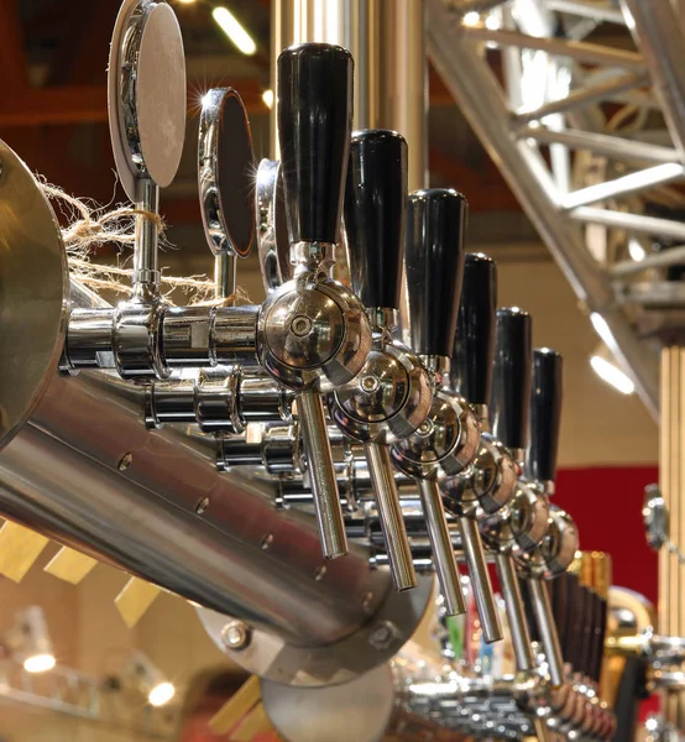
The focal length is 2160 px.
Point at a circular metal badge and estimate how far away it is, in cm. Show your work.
Pixel: (226, 173)
Endpoints: (221, 88), (231, 254)
Size in pixels = √((231 - 221)² + (254 - 88)²) = 166 px
Real size ≈ 8.8 cm
Distance = focal length × real size / size in pixels = 2160 × 8.8 / 166 = 114.5 cm
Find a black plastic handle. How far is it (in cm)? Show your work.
Pixel: (313, 137)
Endpoints: (313, 241), (315, 43)
Size in pixels = √((315 - 313)² + (241 - 43)²) = 198 px
Real size ≈ 9.2 cm
Distance = focal length × real size / size in pixels = 2160 × 9.2 / 198 = 100.4 cm
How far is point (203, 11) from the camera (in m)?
1.395
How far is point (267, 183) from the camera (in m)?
1.172
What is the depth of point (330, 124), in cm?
100.5
